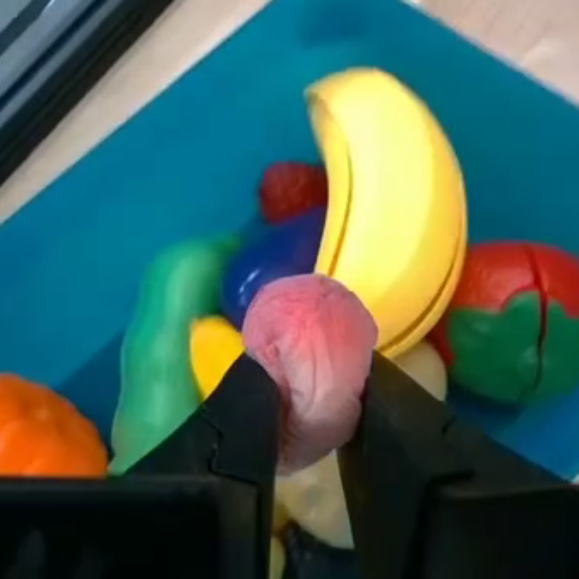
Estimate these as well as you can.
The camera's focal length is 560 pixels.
Operator: how wide would u say the banana at (391, 252) is
Use centimetres. No need to be exact.
Robot: 3 cm.
Operator: Tell me how far it is between the banana at (391, 252) and the teal tupperware at (573, 187).
Options: 7 cm | 3 cm | 4 cm
Robot: 4 cm
Operator: How long would the banana at (391, 252) be if I held it up to a ruler?
Options: 1 cm | 7 cm | 4 cm | 2 cm
Robot: 7 cm
Operator: For this image, determine the depth of the teal tupperware.
Options: 24 cm | 84 cm | 13 cm | 45 cm
Robot: 13 cm
